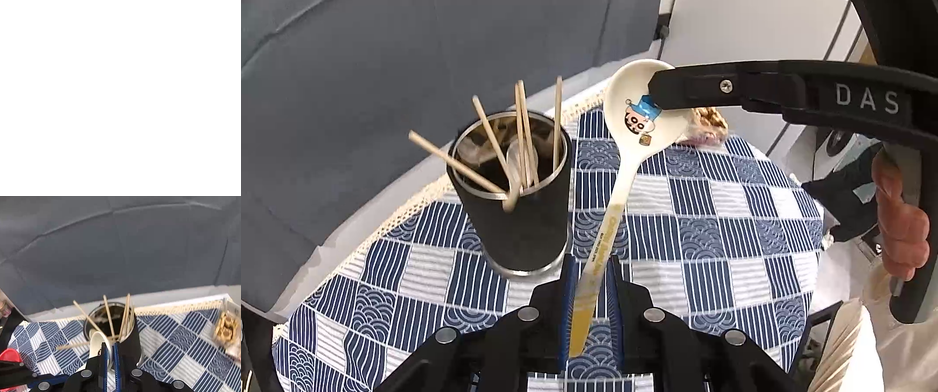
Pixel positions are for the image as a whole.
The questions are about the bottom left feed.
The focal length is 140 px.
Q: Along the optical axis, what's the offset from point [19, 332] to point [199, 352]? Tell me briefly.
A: Looks like -0.175 m.
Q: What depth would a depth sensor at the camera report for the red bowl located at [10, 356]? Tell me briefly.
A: About 0.358 m.
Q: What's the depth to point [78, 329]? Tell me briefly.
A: Somewhere near 0.456 m.
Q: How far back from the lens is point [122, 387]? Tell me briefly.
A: 0.063 m.
